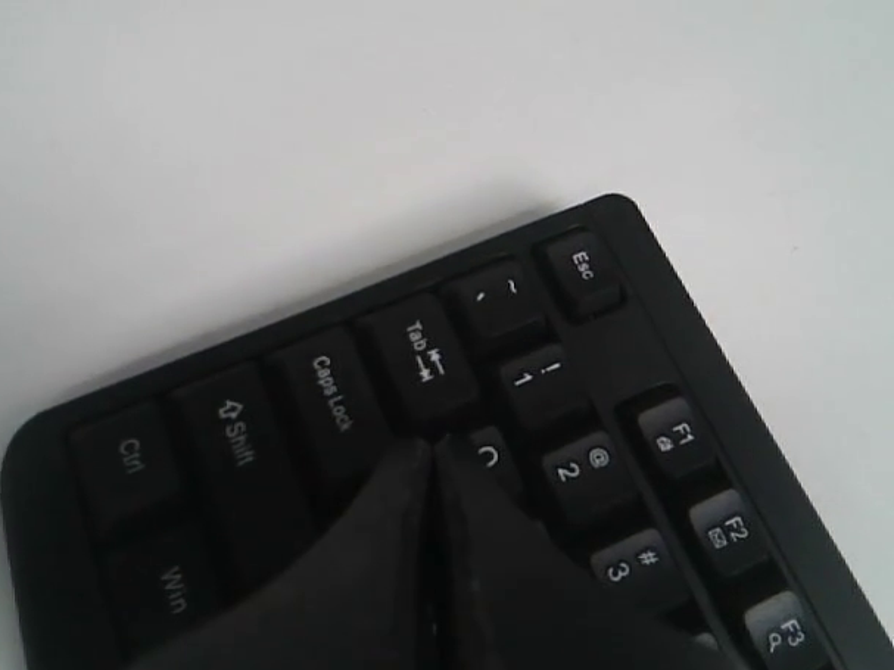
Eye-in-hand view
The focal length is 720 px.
I'm aiming for the keyboard at pixel (555, 345): left or right from here?
Right.
gripper cam: up or down to line up with the keyboard at pixel (555, 345)?
Up.
The keyboard at pixel (555, 345): how far in front of the fingers, along the direction the hand points (mm)?
31 millimetres.
